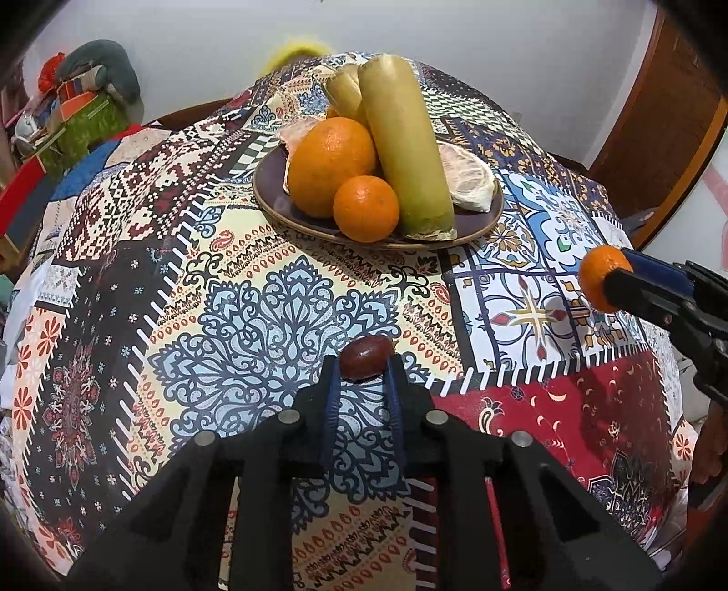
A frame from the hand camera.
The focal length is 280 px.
The distance between the lens and the small orange mandarin near x=601, y=275 is 100 mm.
Measured in 3D, the distance from the dark plate near x=273, y=200 to the small dark red jujube near x=366, y=357 is 119 mm.
Seen from the camera, point x=558, y=159 lies further off than the dark plate near x=273, y=200 by about 1386 mm.
